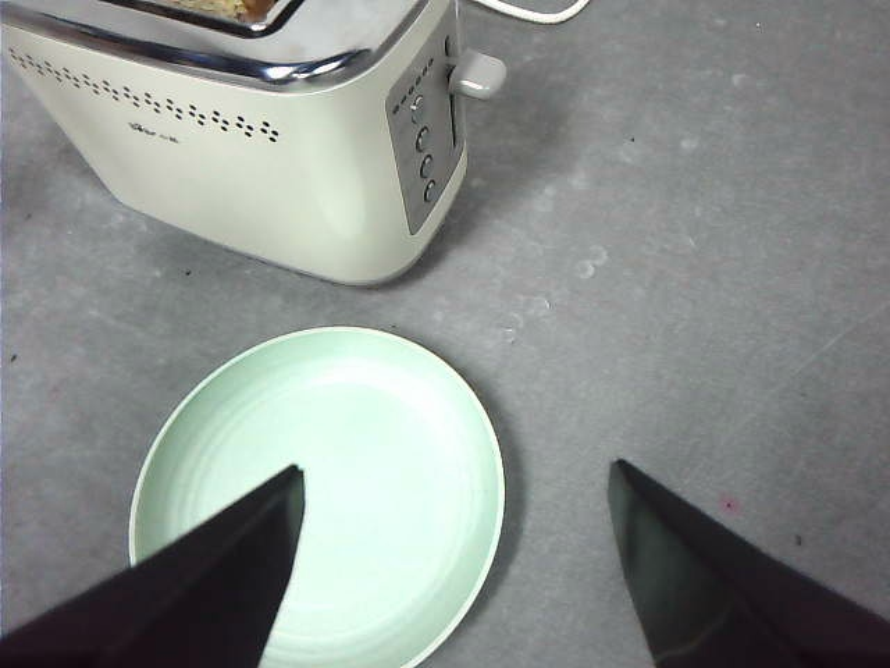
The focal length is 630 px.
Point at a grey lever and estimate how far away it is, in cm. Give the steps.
Pixel: (480, 73)
Edge pixels: (454, 69), (503, 82)
Span in the image = sqrt((503 - 454)^2 + (82 - 69)^2) = 51 px
Real span ≈ 2.9 cm
Distance = focal length * real span / span in the image = 630 * 2.9 / 51 = 35.8 cm
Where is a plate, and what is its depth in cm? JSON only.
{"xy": [320, 473], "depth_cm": 36.6}
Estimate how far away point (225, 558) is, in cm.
8.8
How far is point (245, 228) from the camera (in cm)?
39.5
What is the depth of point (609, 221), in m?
0.448
